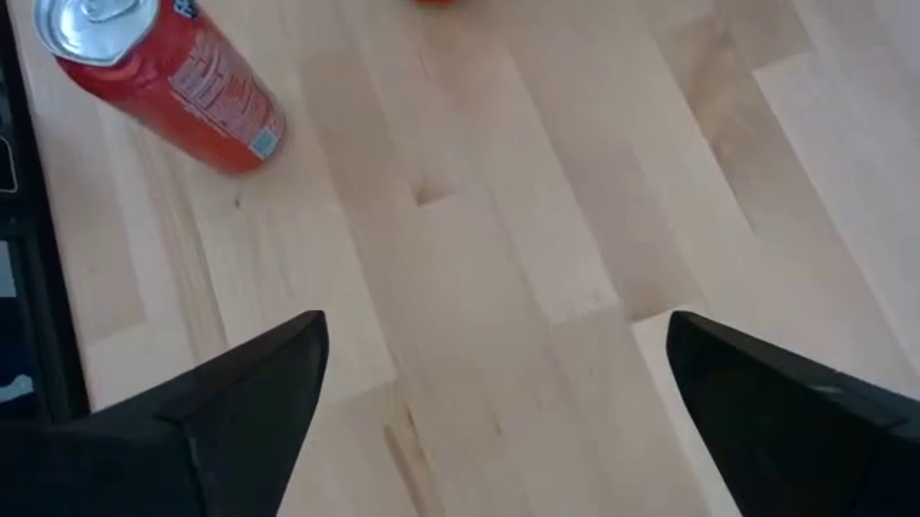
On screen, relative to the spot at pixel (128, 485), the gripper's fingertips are higher.
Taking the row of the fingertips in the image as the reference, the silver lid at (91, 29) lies above it.
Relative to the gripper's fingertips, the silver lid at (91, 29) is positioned 0.17 metres to the left, 0.08 metres up and 0.12 metres forward.
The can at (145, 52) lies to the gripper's left.
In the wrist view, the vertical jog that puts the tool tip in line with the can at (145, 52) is 0.07 metres up.
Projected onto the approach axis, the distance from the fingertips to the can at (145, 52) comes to 0.12 metres.
